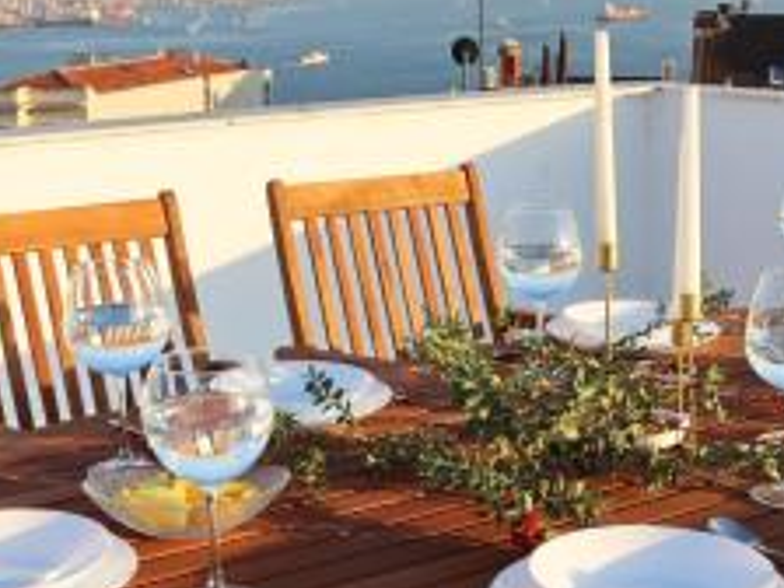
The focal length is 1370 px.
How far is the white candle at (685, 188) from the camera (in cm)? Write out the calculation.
Opposite edges: (688, 85), (686, 316)
Physical size ≈ 26.1 cm
Size in pixels = √((688 − 686)² + (316 − 85)²) = 231 px
Distance from the camera = focal length × physical size ÷ size in pixels = 1370 × 26.1 ÷ 231 = 154.8 cm
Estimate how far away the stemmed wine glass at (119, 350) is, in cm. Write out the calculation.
Opposite edges: (98, 253), (130, 474)
Physical size ≈ 27.3 cm
Size in pixels = √((130 − 98)² + (474 − 253)²) = 223 px
Distance from the camera = focal length × physical size ÷ size in pixels = 1370 × 27.3 ÷ 223 = 167.7 cm
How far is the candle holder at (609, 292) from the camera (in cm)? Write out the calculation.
Opposite edges: (606, 238), (610, 345)
Physical size ≈ 13.1 cm
Size in pixels = √((610 − 606)² + (345 − 238)²) = 107 px
Distance from the camera = focal length × physical size ÷ size in pixels = 1370 × 13.1 ÷ 107 = 167.7 cm
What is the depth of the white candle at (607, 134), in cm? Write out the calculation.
Opposite edges: (599, 24), (607, 273)
Physical size ≈ 29.8 cm
Size in pixels = √((607 − 599)² + (273 − 24)²) = 249 px
Distance from the camera = focal length × physical size ÷ size in pixels = 1370 × 29.8 ÷ 249 = 164.0 cm
